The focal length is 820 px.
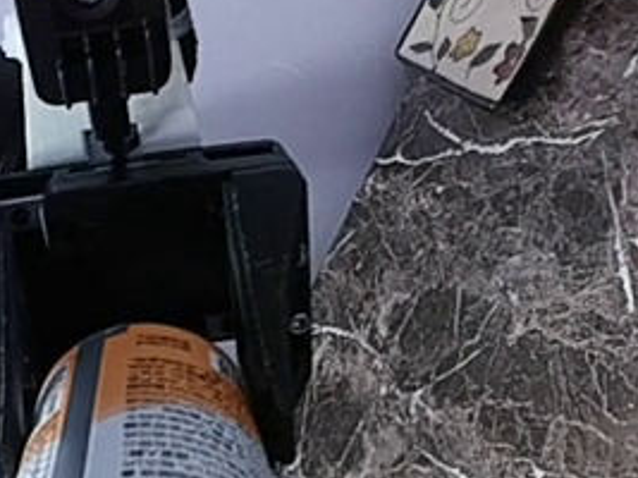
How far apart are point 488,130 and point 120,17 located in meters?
0.461

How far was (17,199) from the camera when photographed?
0.681 ft

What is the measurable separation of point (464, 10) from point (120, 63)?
1.812 ft

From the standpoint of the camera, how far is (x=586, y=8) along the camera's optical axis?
0.559 meters

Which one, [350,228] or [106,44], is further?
[350,228]

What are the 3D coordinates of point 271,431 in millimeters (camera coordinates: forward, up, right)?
(167, -40, -10)

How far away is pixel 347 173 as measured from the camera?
2.642 ft

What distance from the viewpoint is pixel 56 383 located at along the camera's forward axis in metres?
0.165

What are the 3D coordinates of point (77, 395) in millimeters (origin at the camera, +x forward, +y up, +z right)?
(150, -30, -46)

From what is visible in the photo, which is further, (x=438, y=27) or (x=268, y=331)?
(x=438, y=27)

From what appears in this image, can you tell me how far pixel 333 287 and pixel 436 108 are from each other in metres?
0.180

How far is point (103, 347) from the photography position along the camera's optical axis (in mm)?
170

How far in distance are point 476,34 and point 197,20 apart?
0.816ft

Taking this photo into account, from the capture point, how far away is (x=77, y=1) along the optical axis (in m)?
0.179

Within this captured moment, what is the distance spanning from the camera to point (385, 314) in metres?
0.631

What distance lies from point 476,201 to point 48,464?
0.491m

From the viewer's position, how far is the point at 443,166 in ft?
2.115

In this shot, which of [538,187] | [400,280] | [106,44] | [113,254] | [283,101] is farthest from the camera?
[283,101]

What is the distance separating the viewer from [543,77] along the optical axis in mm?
574

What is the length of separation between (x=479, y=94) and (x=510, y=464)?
28.4 centimetres

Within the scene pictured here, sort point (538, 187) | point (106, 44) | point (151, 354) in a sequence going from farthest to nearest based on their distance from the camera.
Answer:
point (538, 187) > point (106, 44) > point (151, 354)

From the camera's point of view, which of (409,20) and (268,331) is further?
(409,20)

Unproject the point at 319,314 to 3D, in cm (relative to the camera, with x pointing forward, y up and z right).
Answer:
(72.3, -6.6, 0.0)
